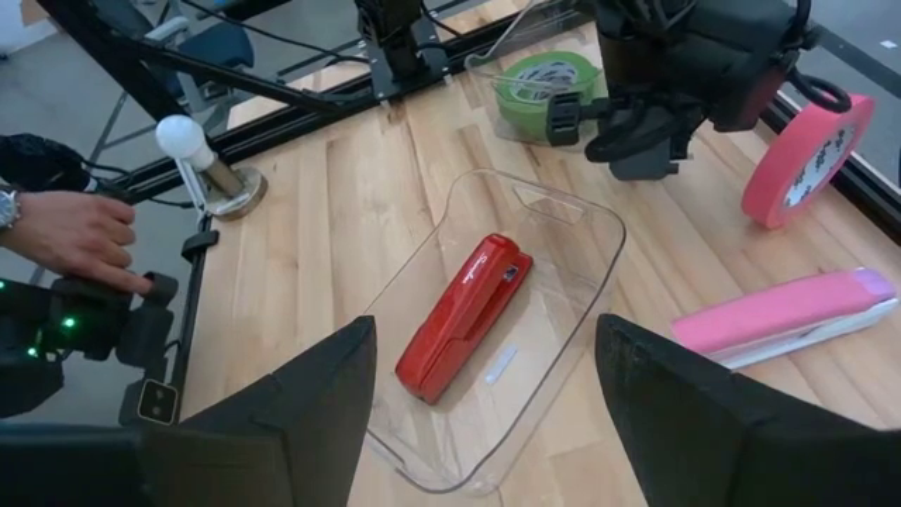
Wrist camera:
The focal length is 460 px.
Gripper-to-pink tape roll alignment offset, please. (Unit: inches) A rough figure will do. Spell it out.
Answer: eleven inches right; zero inches up
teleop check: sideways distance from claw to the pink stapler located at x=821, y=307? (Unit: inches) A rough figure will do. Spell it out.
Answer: ten inches right
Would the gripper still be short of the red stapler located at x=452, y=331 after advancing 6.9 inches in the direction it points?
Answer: yes
